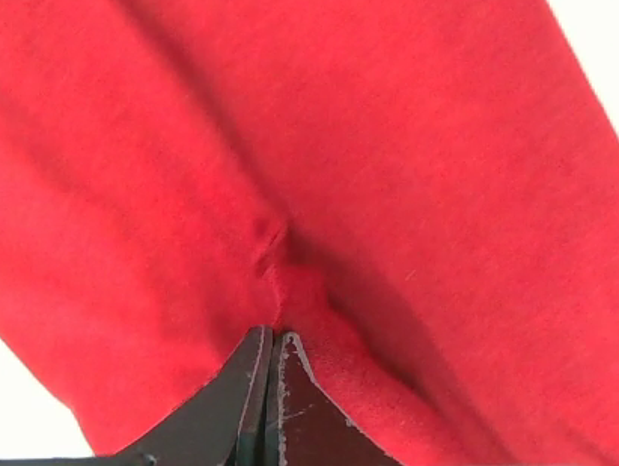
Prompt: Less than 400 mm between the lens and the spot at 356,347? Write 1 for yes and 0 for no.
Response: 1

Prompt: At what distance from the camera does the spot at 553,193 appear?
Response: Approximately 195 mm

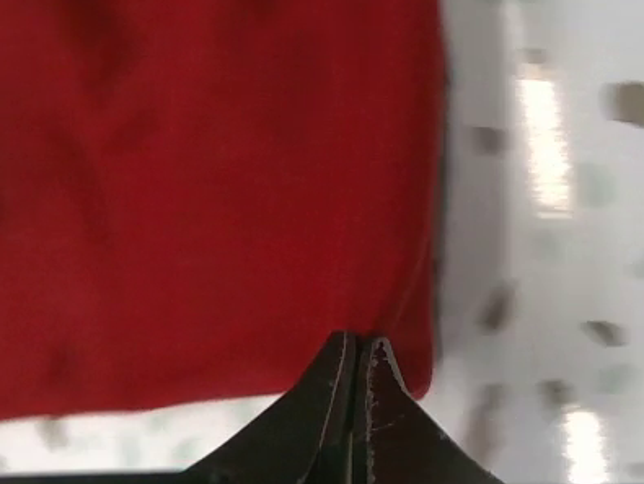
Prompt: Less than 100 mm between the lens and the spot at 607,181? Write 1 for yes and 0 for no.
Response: 0

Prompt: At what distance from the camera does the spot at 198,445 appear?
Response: Approximately 250 mm

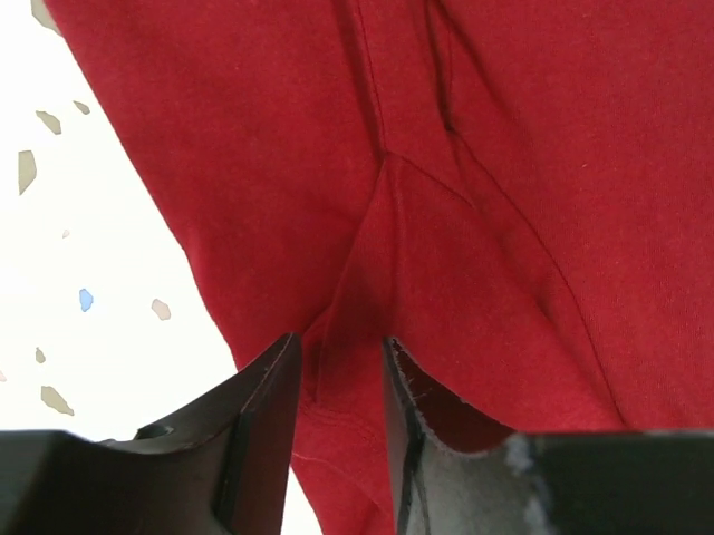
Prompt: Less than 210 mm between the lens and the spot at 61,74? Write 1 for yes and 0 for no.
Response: 1

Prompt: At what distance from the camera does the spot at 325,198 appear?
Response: Approximately 156 mm

